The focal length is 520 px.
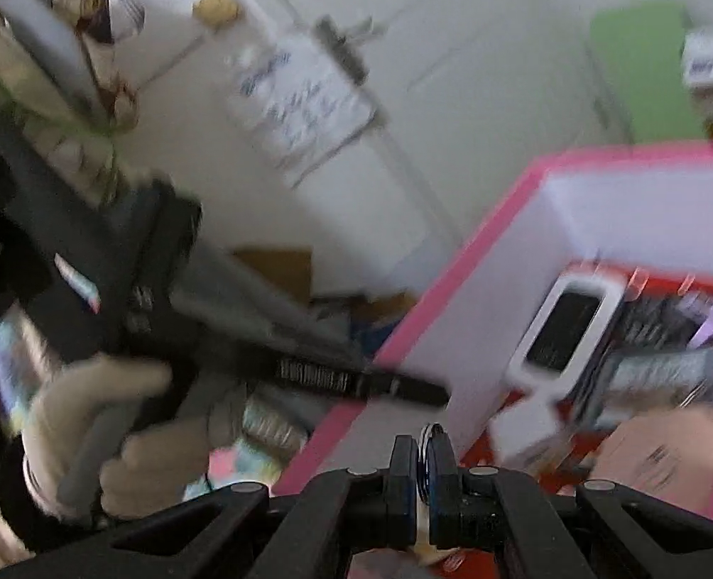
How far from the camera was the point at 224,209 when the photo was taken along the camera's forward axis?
125.9 centimetres

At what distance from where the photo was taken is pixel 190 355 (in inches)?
9.27

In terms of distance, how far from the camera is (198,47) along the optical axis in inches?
45.83

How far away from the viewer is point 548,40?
154.0 centimetres

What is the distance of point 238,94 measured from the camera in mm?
1224

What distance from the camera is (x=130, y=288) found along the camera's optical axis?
0.746 feet

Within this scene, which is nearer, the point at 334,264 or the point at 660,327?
the point at 660,327

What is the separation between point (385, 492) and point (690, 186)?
0.918ft

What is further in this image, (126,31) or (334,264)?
(334,264)

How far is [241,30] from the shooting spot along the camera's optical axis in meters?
1.196

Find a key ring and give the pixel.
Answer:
(427,433)

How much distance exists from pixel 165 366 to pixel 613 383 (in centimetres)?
25.9

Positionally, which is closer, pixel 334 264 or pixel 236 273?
pixel 236 273

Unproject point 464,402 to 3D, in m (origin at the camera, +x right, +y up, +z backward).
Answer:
(0.071, -0.075, -0.344)

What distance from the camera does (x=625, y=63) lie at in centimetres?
147.6

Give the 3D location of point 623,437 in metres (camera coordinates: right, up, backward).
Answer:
(0.135, -0.074, -0.239)

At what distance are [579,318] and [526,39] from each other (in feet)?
4.844

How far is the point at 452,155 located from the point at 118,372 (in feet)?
4.461
